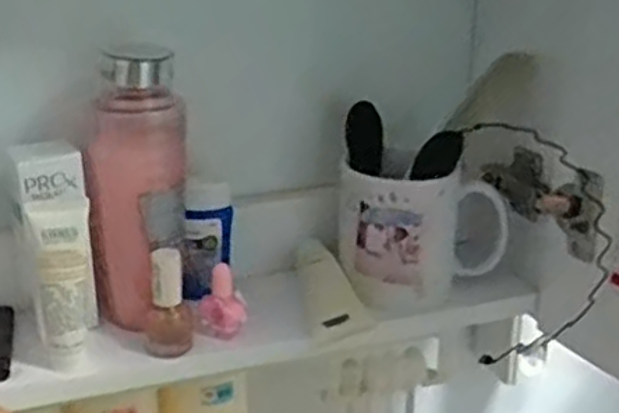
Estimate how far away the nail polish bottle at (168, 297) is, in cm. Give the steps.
Opposite edges: (169, 247), (169, 358)
Real span ≈ 6.9 cm
Apparent span = 358 - 247 = 111 px
Focal length ≈ 830 px
Depth = focal length · real span / apparent span = 830 · 6.9 / 111 = 51.6 cm
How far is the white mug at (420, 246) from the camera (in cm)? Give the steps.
Opposite edges: (337, 236), (508, 236)
Real span ≈ 12.1 cm
Apparent span = 508 - 337 = 171 px
Depth = focal length · real span / apparent span = 830 · 12.1 / 171 = 58.7 cm
